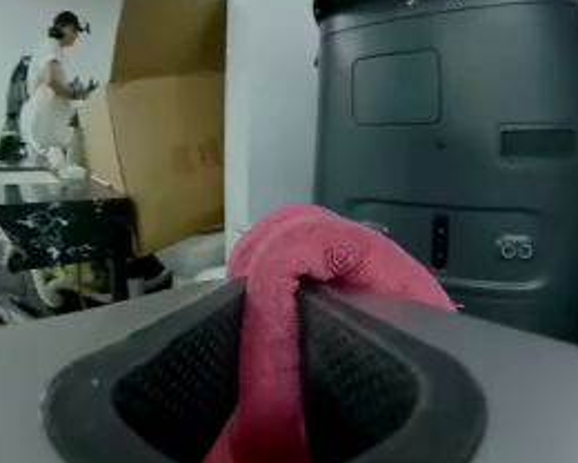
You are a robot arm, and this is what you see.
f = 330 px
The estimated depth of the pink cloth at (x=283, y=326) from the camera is 114mm.
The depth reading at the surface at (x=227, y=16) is 733mm.
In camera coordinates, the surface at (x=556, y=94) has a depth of 393mm.
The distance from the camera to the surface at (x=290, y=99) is 823mm.
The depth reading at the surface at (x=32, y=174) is 1100mm.
